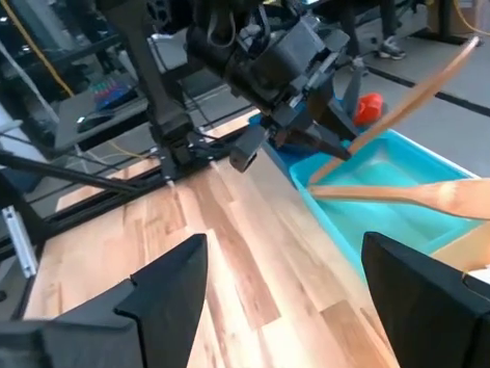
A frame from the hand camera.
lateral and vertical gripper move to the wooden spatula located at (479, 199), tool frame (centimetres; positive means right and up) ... [24, -9]
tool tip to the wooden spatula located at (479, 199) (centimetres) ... 36
